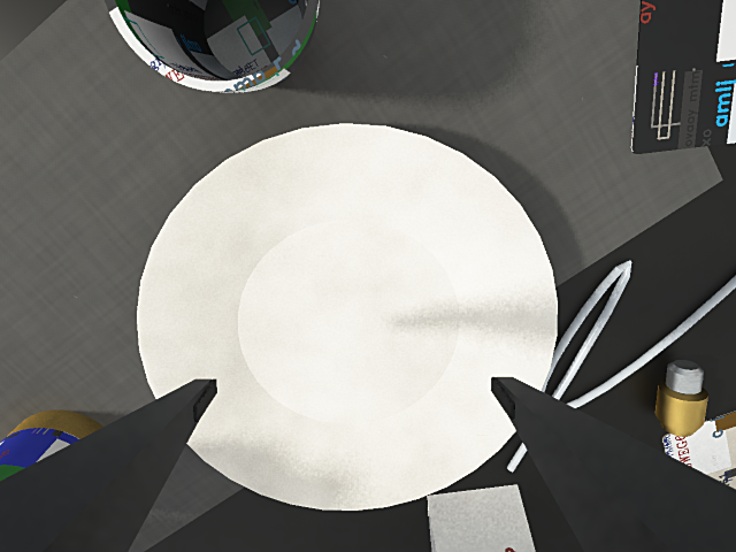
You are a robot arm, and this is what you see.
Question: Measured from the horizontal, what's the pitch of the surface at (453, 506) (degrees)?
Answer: Roughly 50 degrees.

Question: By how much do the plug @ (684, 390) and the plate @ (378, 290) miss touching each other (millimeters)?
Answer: Roughly 66 mm.

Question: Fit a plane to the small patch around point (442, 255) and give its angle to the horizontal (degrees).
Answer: Roughly 22 degrees.

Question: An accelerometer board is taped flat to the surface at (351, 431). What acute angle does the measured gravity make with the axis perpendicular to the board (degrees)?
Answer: Roughly 23 degrees.

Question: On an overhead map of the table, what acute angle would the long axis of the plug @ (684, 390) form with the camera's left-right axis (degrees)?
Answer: Roughly 85 degrees.

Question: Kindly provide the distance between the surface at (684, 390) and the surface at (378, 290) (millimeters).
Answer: Roughly 156 mm.

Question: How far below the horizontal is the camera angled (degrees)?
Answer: Roughly 72 degrees.

